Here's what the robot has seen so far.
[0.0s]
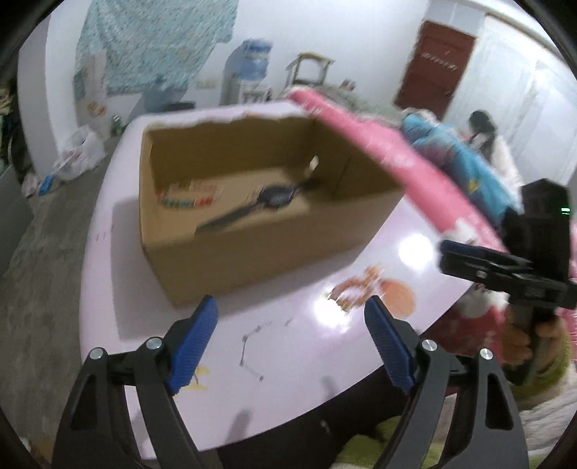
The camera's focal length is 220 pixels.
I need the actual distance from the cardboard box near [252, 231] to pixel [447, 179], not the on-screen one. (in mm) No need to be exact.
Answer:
701 millimetres
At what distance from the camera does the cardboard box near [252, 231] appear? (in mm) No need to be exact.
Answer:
165 millimetres
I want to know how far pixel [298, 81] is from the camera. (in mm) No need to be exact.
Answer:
1710 millimetres
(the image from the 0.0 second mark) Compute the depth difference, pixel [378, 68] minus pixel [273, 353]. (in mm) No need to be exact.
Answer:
1702 millimetres
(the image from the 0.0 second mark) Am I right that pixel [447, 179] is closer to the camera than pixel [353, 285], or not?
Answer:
no
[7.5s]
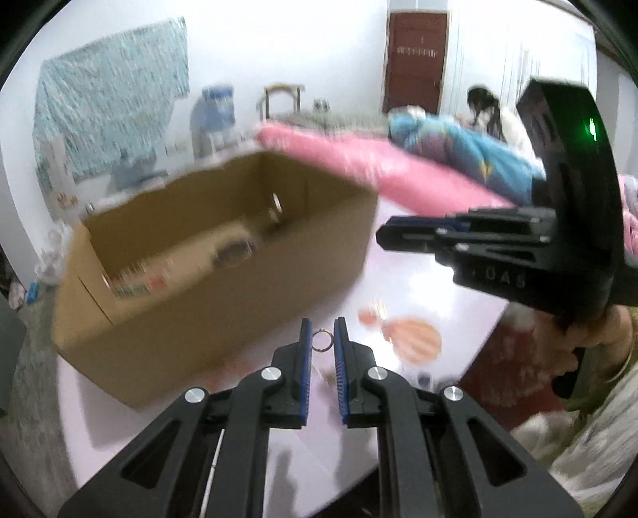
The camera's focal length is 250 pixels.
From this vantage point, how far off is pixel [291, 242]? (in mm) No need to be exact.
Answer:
175 millimetres
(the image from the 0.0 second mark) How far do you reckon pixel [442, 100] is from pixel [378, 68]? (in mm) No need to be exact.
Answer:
871 millimetres
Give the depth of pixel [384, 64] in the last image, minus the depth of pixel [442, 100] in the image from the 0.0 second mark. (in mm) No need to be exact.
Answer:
368 millimetres
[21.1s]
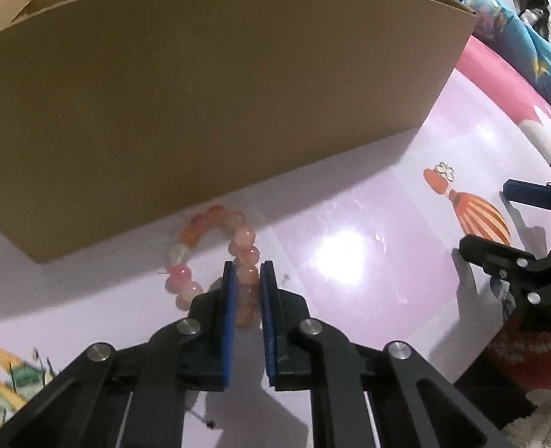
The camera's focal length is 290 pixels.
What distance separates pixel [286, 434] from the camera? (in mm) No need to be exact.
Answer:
97 millimetres
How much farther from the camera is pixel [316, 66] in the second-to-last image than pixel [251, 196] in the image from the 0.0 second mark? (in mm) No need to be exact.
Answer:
1438 millimetres
